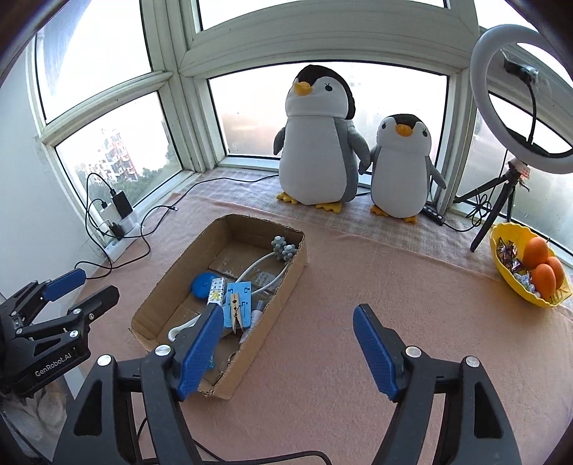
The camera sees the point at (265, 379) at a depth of 24.8 cm.
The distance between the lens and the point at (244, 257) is 39.0 cm.
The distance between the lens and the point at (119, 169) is 46.6 cm.
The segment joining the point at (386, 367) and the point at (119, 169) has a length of 70.6 cm.
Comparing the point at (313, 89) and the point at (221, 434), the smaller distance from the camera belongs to the point at (221, 434).
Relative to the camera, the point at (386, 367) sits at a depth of 6.7 cm.
